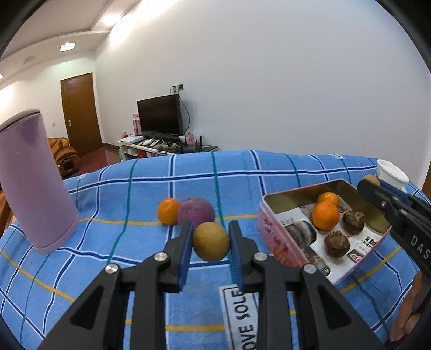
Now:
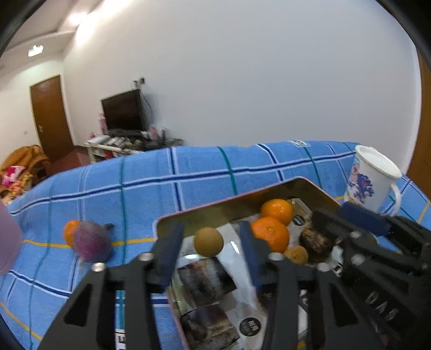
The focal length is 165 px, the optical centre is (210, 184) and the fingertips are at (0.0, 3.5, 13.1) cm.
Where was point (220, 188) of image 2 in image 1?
[290, 182]
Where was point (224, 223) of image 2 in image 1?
[295, 207]
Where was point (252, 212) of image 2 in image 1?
[311, 202]
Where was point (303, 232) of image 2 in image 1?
[345, 213]
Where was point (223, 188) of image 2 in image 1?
[292, 182]
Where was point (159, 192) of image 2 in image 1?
[248, 181]
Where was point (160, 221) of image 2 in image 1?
[267, 197]
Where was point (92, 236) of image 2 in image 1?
[207, 208]
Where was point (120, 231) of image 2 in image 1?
[215, 210]
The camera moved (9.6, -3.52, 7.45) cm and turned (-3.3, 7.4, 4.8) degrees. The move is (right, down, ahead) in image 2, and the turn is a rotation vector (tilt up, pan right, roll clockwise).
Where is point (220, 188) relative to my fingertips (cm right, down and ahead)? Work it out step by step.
In image 1: (290, 182)
Lens distortion: too large to triangulate
Depth by eye ≈ 22.3 cm
Right of the camera = (x - centre x) · depth / focal length = (220 - 210) · 22.3 / 165 = 1.4 cm
Down from the camera = (y - centre y) · depth / focal length = (188 - 184) · 22.3 / 165 = 0.5 cm
From the fingertips = (right, down, depth) - fingertips = (1.4, 0.5, 22.3) - (0.0, 3.5, 13.1) = (1.4, -3.0, 9.2) cm
Between the fingers? no
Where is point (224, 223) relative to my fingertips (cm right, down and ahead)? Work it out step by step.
In image 1: (295, 207)
Lens distortion: too large to triangulate
Depth by eye ≈ 19.8 cm
Right of the camera = (x - centre x) · depth / focal length = (224 - 210) · 19.8 / 165 = 1.7 cm
Down from the camera = (y - centre y) · depth / focal length = (223 - 184) · 19.8 / 165 = 4.7 cm
From the fingertips = (right, down, depth) - fingertips = (1.7, 4.7, 19.8) - (0.0, 3.5, 13.1) = (1.7, 1.2, 6.7) cm
Between the fingers? no
